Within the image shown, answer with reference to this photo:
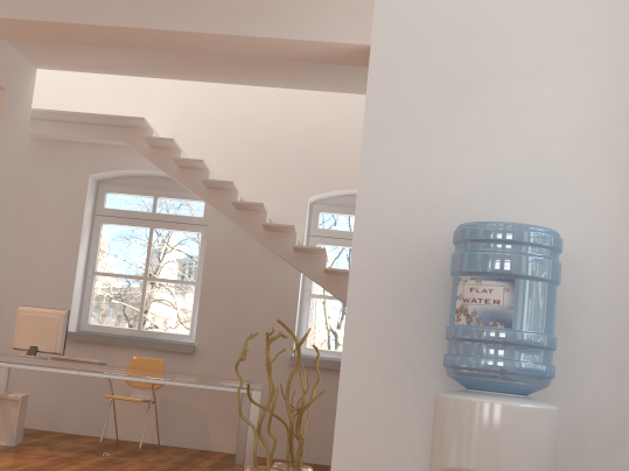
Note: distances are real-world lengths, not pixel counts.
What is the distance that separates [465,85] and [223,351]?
264 inches

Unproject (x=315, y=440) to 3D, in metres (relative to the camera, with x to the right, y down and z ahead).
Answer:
(0.00, 1.99, 10.19)

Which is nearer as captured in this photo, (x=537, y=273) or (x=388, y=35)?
(x=537, y=273)

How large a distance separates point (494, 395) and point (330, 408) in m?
6.84

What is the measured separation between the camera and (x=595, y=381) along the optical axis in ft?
12.7

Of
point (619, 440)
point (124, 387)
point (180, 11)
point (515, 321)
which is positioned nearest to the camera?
point (515, 321)

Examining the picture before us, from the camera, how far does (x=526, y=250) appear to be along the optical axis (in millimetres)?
3527

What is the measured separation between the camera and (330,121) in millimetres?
10591

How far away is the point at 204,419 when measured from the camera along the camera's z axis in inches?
404

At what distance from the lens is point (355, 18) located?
6630mm

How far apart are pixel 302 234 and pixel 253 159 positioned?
932 millimetres

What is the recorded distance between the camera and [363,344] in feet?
12.9

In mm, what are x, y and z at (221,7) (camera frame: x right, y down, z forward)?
(-609, -1488, 6672)

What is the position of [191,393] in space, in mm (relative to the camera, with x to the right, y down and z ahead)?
(-1220, 1568, 10294)

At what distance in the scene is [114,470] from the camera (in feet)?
25.5

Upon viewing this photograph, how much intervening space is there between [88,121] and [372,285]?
6.49 meters

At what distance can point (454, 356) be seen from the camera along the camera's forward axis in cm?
357

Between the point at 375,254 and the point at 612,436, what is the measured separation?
1.07 meters

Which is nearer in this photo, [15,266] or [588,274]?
[588,274]

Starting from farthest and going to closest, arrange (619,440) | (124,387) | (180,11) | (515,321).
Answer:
(124,387), (180,11), (619,440), (515,321)

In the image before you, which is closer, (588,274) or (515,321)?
(515,321)

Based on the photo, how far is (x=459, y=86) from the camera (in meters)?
4.04

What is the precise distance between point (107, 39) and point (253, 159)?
146 inches
